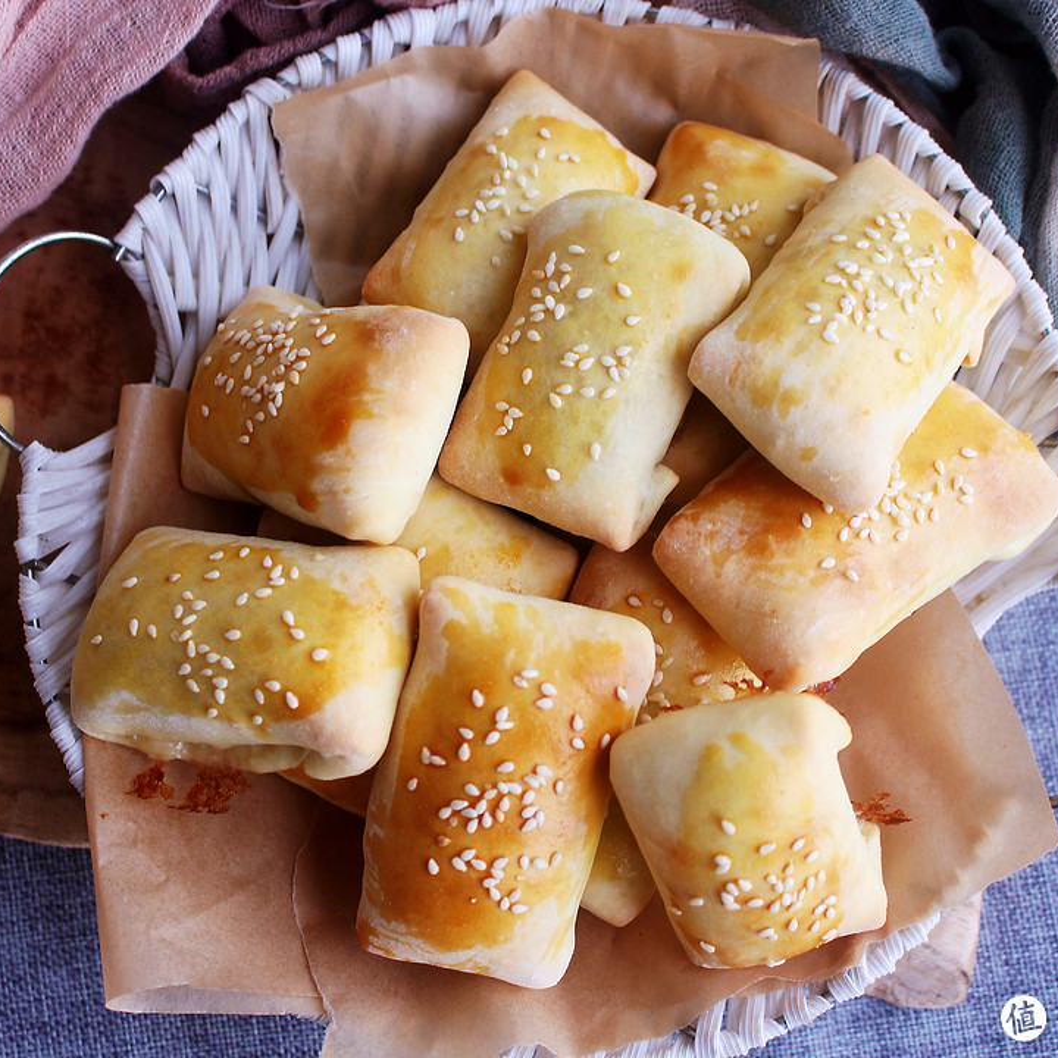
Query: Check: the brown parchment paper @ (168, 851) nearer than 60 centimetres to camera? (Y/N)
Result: Y
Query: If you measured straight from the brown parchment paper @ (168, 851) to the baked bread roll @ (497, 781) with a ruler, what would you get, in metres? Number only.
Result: 0.083
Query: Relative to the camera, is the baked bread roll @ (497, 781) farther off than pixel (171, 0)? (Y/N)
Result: N
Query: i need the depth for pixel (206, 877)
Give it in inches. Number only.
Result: 13.5
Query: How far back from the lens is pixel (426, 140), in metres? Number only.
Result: 0.383
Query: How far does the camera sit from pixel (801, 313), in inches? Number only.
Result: 12.6
